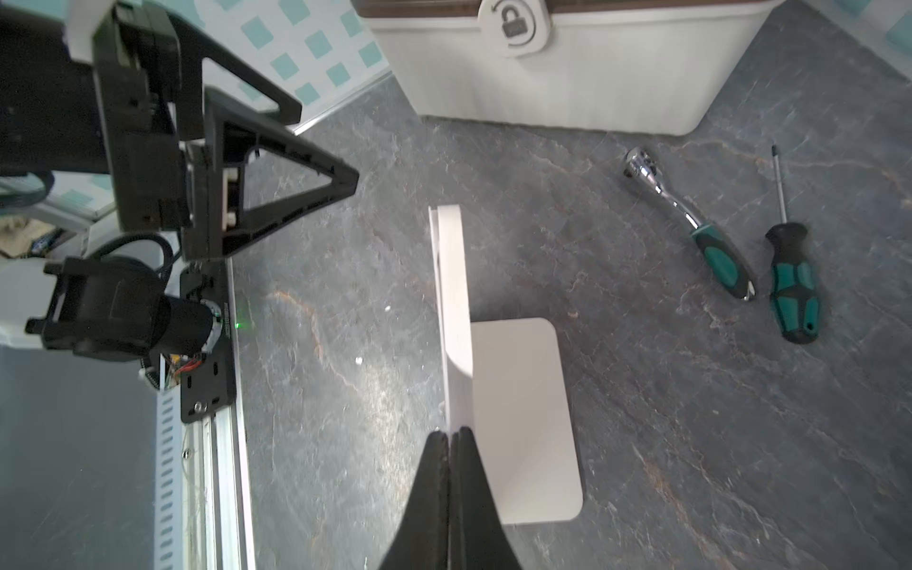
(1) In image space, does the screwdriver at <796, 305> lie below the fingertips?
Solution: No
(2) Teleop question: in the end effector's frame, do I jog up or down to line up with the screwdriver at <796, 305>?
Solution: Down
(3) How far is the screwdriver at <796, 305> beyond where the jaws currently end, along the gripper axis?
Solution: 14.1 cm
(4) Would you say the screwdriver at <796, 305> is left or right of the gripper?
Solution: Right
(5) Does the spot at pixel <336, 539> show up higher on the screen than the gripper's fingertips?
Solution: No
